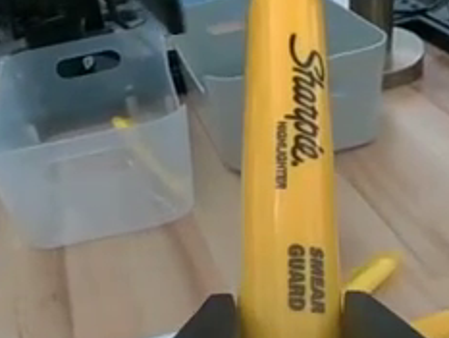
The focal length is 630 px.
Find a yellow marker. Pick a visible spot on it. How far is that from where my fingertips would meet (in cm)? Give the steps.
Where the fingertips would meet: at (281, 323), depth: about 10.9 cm
Yellow marker: at (288, 155), depth: about 11.4 cm
Ahead = object depth - fingertip depth = 11.4 - 10.9 = 0.5 cm
Right of the fingertips: about 0.2 cm
Down from the fingertips: about -3.0 cm
Total distance = sqrt(ahead^2 + right^2 + down^2) = sqrt(0.5^2 + 0.2^2 + (-3.0)^2) = 3.0 cm
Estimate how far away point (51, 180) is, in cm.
39.8
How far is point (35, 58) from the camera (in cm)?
54.5
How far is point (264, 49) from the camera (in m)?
0.126
